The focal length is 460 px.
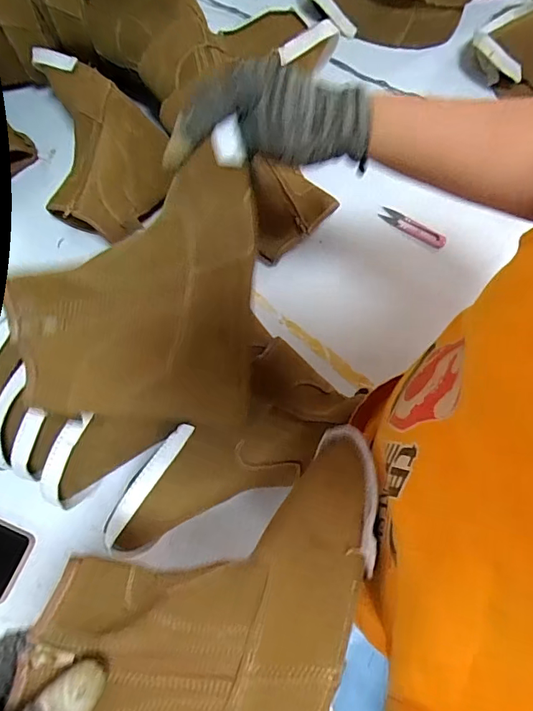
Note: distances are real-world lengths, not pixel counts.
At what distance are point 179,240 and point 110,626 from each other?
10.14 inches

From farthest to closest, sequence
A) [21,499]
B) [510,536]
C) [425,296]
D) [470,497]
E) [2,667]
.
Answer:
[425,296]
[21,499]
[2,667]
[470,497]
[510,536]

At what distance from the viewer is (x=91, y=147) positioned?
0.61 meters

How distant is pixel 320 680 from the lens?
24.3cm

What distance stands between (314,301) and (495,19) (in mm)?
568

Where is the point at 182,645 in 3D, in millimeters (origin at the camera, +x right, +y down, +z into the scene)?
(-47, 164, 259)

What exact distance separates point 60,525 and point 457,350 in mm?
491

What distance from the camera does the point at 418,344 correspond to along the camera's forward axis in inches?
23.93

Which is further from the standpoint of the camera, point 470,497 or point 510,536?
point 470,497

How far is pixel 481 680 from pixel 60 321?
11.71 inches

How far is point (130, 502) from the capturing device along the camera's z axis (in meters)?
0.44

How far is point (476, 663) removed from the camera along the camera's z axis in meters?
0.18

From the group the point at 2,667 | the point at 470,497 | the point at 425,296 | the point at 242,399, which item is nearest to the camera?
the point at 470,497

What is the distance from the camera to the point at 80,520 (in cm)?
55.3

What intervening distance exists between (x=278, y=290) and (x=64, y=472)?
1.155 feet

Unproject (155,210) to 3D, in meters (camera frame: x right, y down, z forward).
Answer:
(-0.151, -0.198, 0.627)

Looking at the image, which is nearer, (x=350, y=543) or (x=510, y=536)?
(x=510, y=536)

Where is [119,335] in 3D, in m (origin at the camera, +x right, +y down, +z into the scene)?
(-0.100, -0.013, 0.313)

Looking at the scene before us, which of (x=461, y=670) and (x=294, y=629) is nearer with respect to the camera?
(x=461, y=670)

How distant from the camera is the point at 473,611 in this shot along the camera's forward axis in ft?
0.64

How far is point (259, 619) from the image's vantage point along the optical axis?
264mm

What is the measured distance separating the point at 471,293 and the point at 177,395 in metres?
0.47

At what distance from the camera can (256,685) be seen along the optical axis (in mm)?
244
